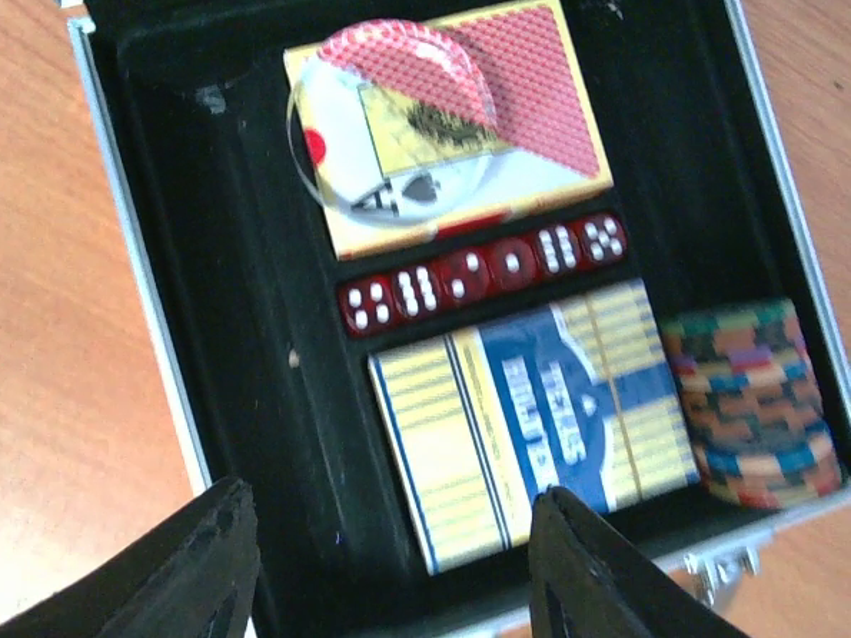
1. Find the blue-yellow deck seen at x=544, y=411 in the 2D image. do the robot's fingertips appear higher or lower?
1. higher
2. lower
2. lower
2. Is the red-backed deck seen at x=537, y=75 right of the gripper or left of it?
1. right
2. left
1. right
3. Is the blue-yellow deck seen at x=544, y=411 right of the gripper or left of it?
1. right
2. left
1. right
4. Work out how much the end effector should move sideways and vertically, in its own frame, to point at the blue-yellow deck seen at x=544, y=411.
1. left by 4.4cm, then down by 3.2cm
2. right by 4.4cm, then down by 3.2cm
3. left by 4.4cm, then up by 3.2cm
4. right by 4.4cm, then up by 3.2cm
2. right by 4.4cm, then down by 3.2cm
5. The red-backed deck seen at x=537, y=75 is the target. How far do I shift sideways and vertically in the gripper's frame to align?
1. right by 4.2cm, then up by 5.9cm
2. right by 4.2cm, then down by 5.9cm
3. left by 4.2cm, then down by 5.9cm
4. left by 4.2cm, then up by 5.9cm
1. right by 4.2cm, then up by 5.9cm
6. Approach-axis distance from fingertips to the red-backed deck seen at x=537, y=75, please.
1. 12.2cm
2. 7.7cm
1. 12.2cm
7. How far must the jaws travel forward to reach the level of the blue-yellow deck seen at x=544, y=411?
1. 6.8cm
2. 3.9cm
1. 6.8cm
